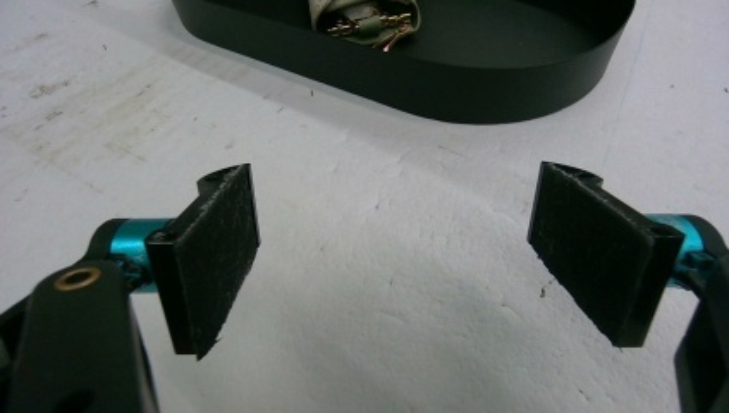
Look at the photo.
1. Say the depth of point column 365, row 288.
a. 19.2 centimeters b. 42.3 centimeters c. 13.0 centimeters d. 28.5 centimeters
c. 13.0 centimeters
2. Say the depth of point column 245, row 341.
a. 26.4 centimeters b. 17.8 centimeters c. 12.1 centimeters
c. 12.1 centimeters
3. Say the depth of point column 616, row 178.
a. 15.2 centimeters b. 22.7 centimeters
a. 15.2 centimeters
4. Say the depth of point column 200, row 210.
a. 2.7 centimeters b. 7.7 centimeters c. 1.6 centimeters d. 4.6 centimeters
b. 7.7 centimeters
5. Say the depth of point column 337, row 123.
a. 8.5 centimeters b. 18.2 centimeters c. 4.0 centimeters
b. 18.2 centimeters
